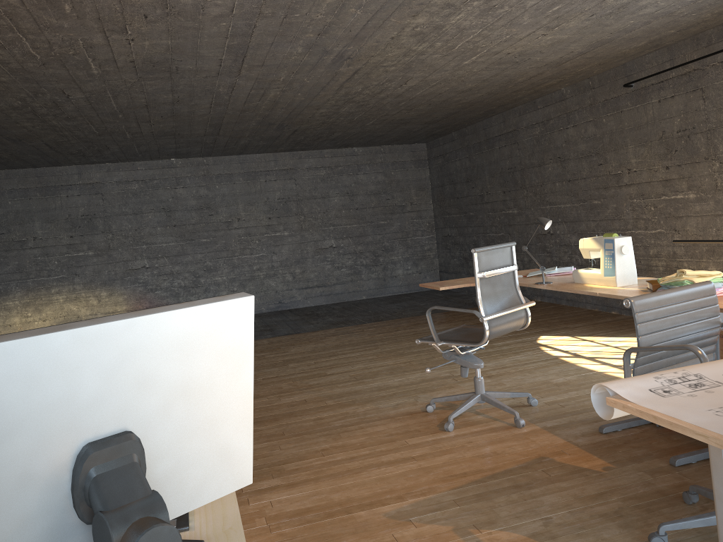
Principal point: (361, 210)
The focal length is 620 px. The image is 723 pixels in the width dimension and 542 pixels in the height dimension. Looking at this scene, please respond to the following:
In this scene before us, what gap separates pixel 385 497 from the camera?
108 inches

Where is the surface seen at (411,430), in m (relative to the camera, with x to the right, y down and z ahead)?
(0.29, 1.27, 3.58)

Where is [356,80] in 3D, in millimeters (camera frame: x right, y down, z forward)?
(-48, -1186, 5698)

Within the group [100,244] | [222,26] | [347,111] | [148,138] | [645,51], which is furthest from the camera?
[100,244]

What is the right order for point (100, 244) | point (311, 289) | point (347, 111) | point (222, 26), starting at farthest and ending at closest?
point (311, 289)
point (100, 244)
point (347, 111)
point (222, 26)

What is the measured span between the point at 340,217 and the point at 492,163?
293cm

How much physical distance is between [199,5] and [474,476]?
2.84 m

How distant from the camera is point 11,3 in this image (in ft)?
10.5

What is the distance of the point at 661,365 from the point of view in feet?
7.47

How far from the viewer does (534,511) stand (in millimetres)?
2492

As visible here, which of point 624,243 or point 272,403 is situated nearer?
point 624,243

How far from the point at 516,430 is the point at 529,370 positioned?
1.29 meters

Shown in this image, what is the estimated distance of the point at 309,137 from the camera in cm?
902

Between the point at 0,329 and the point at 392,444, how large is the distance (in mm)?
7880

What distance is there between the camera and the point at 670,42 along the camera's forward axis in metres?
5.44

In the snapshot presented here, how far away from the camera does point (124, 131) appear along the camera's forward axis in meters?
7.07

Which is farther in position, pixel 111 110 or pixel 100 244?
pixel 100 244

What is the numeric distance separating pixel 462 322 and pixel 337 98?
2824 millimetres

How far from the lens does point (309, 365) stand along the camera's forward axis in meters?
5.55

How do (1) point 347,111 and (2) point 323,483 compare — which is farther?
(1) point 347,111

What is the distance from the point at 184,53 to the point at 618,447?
142 inches

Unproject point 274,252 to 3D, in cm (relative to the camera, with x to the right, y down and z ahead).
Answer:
(-143, 69, 1024)

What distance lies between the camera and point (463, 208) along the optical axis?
9.85m
